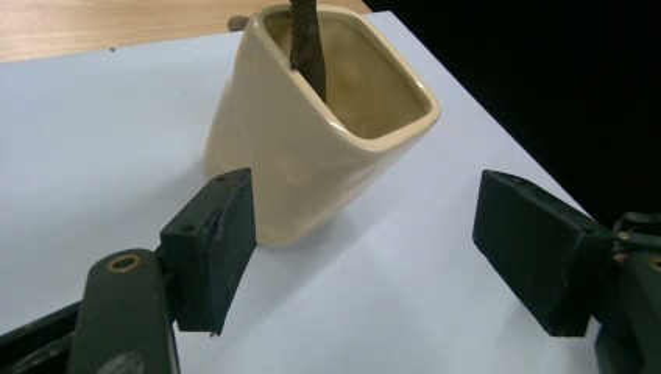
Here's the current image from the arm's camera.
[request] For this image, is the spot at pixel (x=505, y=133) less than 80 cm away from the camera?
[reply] yes
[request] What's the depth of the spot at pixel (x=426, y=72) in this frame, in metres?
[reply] around 0.453 m
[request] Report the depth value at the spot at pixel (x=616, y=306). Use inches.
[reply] around 2.6 in
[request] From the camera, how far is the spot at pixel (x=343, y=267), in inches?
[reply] around 9.2 in
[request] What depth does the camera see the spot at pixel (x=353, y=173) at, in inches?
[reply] around 5.7 in
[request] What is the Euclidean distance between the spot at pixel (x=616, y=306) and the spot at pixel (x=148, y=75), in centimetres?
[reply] around 27.4 cm
